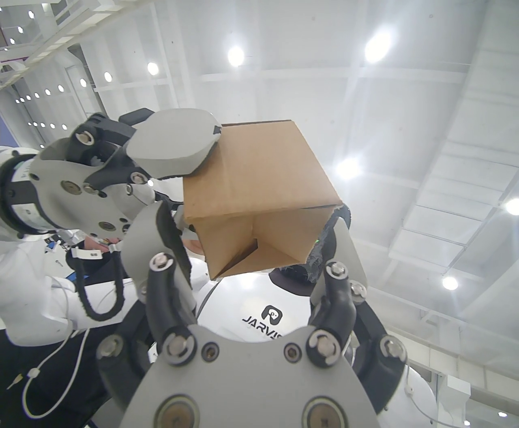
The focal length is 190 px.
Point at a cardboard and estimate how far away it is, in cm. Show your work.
Location: (260, 201)
Edges: (184, 207), (329, 182)
Apparent size = √((329 − 184)² + (207 − 182)²) = 147 px
Physical size ≈ 7.7 cm
Depth = focal length × physical size ÷ apparent size = 190 × 7.7 ÷ 147 = 10.0 cm
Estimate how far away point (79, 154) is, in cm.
10.3
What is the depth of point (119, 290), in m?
0.15
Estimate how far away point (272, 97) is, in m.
4.04
